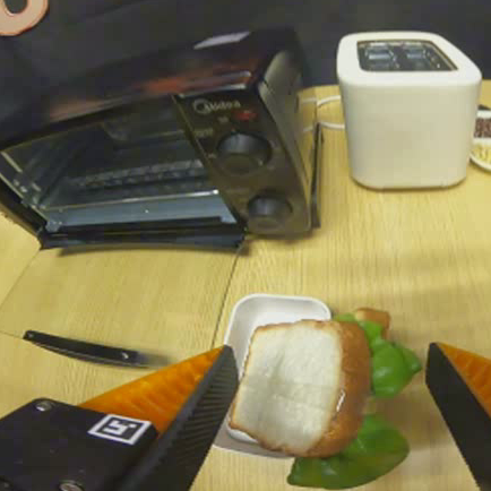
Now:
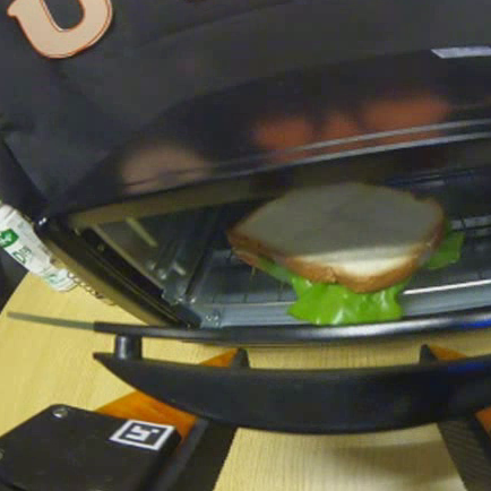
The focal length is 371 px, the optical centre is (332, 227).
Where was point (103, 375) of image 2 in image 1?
[7, 275]
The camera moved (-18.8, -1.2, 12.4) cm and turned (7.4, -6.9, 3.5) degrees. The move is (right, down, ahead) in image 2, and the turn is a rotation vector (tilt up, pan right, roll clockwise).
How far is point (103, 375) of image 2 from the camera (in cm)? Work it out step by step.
In image 1: (7, 275)
Lens distortion: too large to triangulate
Depth by eye ≈ 29.8 cm
